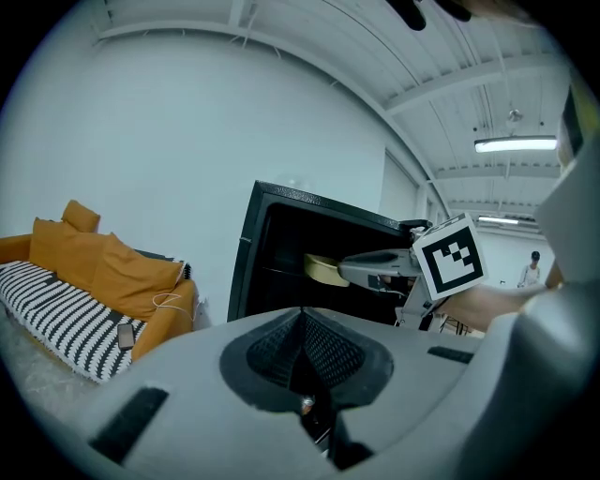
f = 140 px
Operator: Distance from camera: which is greater, the spot at (320, 156) or the spot at (217, 195)?
A) the spot at (217, 195) B) the spot at (320, 156)
Robot: B
Operator: Is the spot at (180, 224) or the spot at (179, 312) the nearer one?
A) the spot at (180, 224) B) the spot at (179, 312)
Robot: B
Operator: Need the farther of the spot at (231, 171) and the spot at (292, 160) from the camera.
A) the spot at (231, 171) B) the spot at (292, 160)
Robot: B
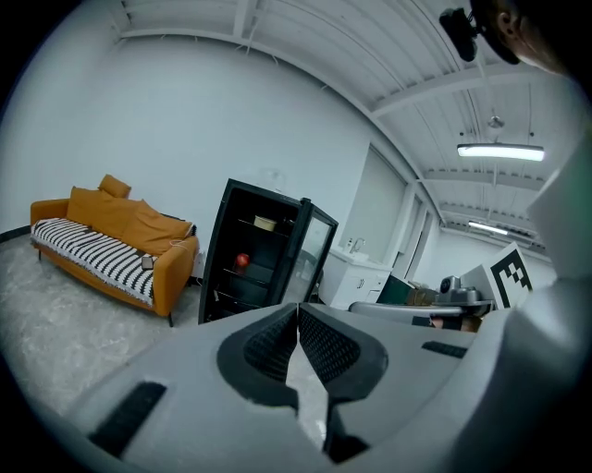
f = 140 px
Operator: Distance from camera: which is greater, the small container at (265, 224) or the spot at (238, 291)?
A) the small container at (265, 224) B) the spot at (238, 291)
Robot: B
Operator: Is the spot at (344, 248) or the spot at (191, 319) the nearer one?
A) the spot at (191, 319) B) the spot at (344, 248)
Robot: A
Operator: Need the farther of the spot at (348, 218) and the spot at (211, 132) from the camera.
A) the spot at (348, 218) B) the spot at (211, 132)
Robot: A
